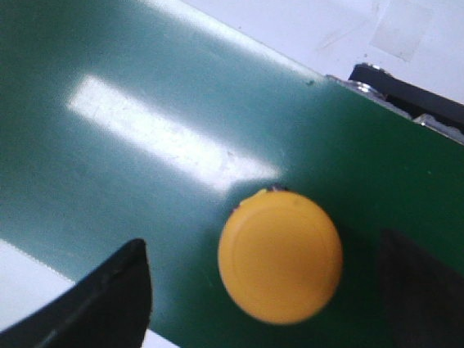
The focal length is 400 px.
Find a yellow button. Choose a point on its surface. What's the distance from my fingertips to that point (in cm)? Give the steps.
Where the fingertips would meet: pixel (269, 266), depth ≈ 11.7 cm
Yellow button: pixel (279, 247), depth ≈ 14.6 cm
Ahead = object depth - fingertip depth = 14.6 - 11.7 = 2.9 cm
Right of the fingertips ≈ 0.4 cm
Down from the fingertips ≈ 0.1 cm
Total distance = √(ahead² + right² + down²) = √(2.9² + 0.4² + 0.1²) = 2.9 cm
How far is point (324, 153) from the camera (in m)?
0.203
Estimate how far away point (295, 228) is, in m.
0.147
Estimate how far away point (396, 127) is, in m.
0.203
